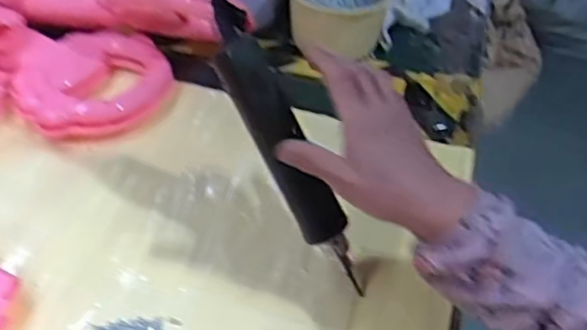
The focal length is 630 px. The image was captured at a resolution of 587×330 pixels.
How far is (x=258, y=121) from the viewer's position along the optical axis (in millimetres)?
520

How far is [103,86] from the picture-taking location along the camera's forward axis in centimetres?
76.1

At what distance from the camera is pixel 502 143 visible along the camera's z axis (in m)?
1.828

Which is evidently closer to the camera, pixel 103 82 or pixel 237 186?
pixel 237 186

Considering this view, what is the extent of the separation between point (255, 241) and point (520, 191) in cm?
138.1

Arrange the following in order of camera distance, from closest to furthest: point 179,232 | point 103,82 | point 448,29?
point 179,232
point 103,82
point 448,29

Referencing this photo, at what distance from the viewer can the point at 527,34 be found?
1.805m

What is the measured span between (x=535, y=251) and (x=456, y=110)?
339 mm

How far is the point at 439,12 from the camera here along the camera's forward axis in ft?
3.015

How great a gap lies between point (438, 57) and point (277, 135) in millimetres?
398

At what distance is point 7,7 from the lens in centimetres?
75.7

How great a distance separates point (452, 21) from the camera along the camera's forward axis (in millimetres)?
910

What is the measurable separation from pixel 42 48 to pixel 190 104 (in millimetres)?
196

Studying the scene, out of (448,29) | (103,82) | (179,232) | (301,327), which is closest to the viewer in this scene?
(301,327)

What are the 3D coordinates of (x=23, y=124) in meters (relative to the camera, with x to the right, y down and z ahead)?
(-0.290, -0.044, 0.675)

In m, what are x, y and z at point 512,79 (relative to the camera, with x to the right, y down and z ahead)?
(0.584, -0.227, 1.674)

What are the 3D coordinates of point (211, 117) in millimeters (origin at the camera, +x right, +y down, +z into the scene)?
(-92, -53, 704)

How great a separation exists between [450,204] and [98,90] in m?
0.483

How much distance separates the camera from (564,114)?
1.916 meters

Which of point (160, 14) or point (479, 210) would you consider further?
point (160, 14)

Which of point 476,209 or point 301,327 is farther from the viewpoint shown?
point 301,327

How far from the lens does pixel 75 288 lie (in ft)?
1.818

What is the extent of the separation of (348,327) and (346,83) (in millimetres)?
213
